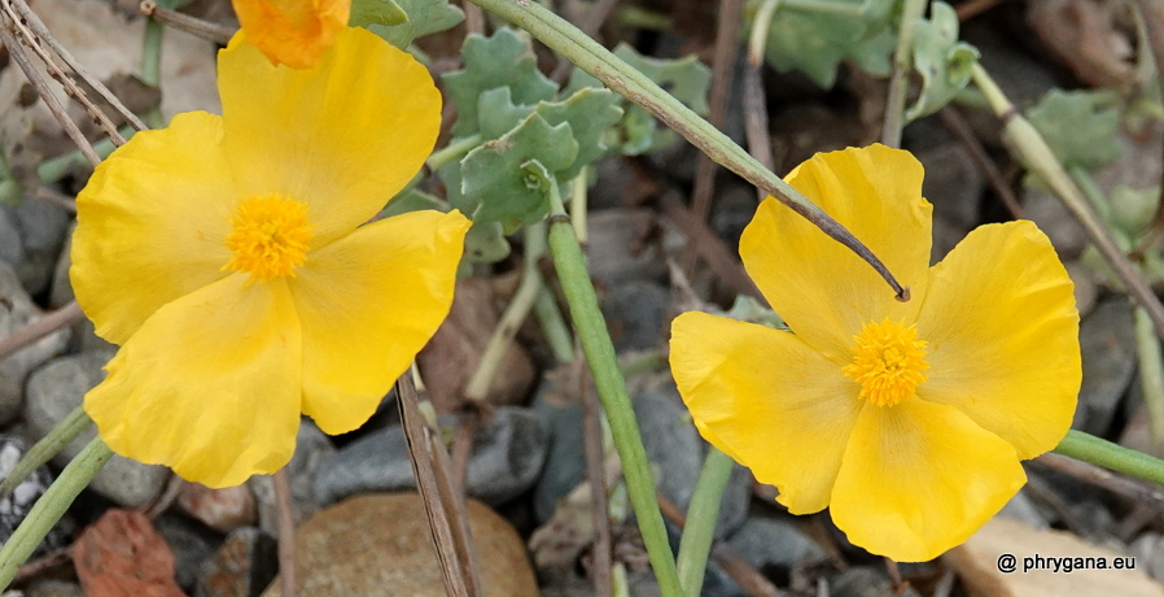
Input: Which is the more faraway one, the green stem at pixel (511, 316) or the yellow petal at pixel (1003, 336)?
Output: green stem
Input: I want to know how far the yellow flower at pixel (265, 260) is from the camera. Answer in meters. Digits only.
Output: 0.212
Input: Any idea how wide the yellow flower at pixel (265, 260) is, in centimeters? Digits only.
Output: 7.0
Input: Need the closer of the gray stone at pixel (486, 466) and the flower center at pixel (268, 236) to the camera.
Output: flower center
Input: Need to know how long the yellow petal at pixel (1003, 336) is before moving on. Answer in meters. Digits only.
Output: 0.035
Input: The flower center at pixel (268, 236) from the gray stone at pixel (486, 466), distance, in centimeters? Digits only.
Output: 8.5
